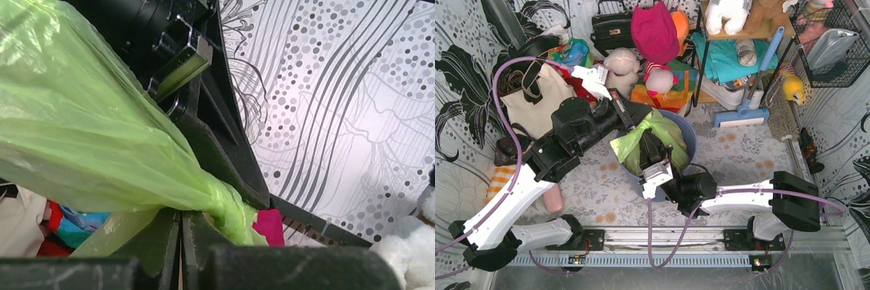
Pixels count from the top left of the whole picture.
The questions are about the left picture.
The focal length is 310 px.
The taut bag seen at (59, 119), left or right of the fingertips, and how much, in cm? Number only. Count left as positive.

3.6

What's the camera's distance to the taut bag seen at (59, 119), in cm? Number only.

9.2

